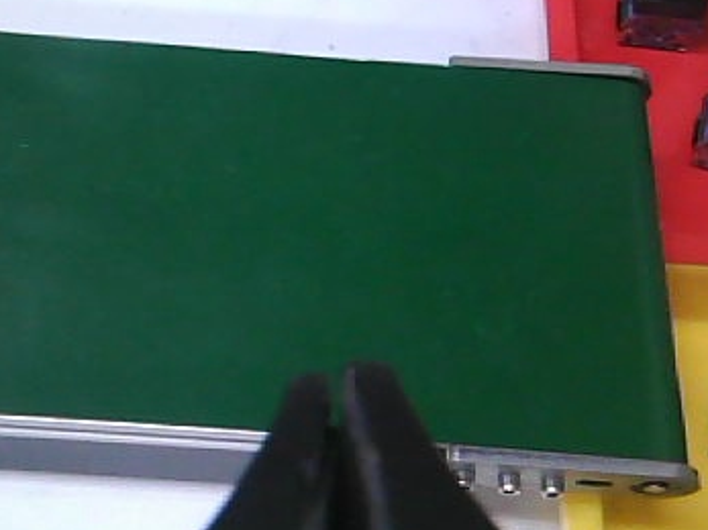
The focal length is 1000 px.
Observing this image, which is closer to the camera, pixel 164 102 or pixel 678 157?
pixel 164 102

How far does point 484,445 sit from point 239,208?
0.117 meters

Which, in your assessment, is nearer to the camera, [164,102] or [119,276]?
[119,276]

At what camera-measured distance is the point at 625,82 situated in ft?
1.262

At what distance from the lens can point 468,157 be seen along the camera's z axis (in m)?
0.368

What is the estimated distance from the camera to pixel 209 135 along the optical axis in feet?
1.207

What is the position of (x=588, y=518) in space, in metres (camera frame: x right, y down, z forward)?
(0.081, 0.087, 0.356)

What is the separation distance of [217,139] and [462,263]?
0.332 ft

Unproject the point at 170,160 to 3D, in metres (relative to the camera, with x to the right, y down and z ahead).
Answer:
(-0.067, -0.038, 0.363)

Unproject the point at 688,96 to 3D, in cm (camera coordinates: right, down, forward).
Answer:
(15.6, -7.9, 46.4)

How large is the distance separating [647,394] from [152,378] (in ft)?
0.529

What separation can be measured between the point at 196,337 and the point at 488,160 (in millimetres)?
124

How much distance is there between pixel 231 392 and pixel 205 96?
116mm

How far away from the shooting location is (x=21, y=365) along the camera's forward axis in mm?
329

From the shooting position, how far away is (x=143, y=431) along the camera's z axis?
1.058ft

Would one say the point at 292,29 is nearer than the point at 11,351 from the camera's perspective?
No

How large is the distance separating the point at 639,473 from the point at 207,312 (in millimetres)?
148

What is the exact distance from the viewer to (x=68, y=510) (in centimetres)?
37.2

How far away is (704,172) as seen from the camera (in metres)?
0.446

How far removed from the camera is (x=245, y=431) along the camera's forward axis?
322 mm

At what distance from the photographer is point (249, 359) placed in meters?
0.333

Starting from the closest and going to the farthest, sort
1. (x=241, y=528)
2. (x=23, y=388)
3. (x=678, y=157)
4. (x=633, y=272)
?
1. (x=241, y=528)
2. (x=23, y=388)
3. (x=633, y=272)
4. (x=678, y=157)

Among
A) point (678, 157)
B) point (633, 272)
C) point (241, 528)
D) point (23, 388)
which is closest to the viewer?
point (241, 528)
